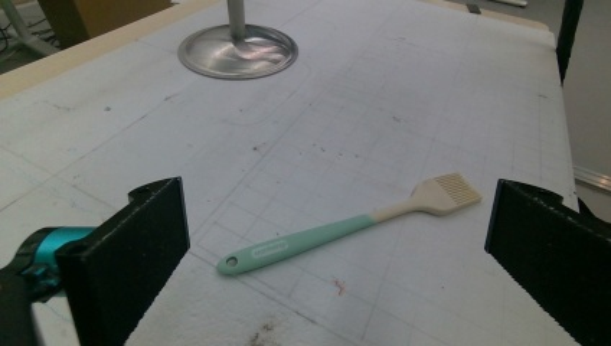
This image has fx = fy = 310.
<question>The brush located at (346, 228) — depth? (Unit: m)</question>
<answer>About 0.220 m.</answer>
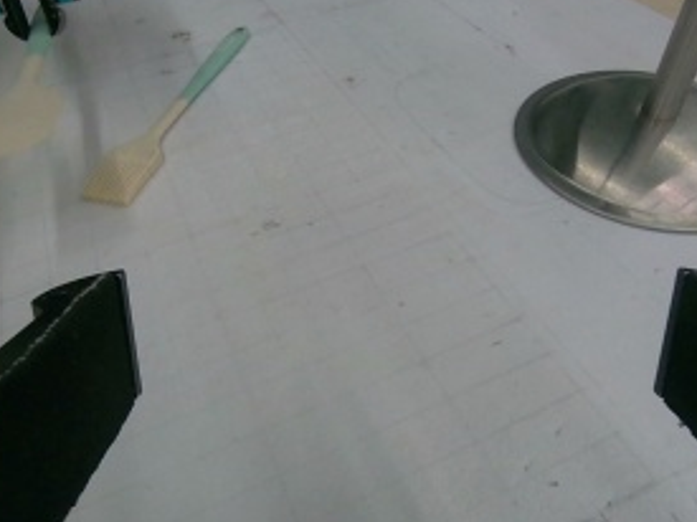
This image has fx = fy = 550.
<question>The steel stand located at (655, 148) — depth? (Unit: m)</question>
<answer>About 0.302 m.</answer>
